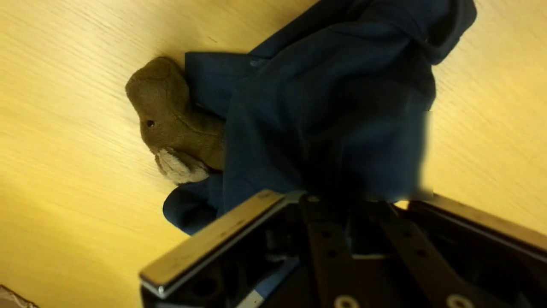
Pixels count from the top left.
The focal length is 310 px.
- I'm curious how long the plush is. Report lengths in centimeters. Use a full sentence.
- The longest measurement of the plush is around 10.2 cm.
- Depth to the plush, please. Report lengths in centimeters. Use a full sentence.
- The estimated depth of the plush from the camera is 25.0 cm.
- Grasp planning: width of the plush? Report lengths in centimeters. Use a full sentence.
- The real-world width of the plush is close to 5.2 cm.
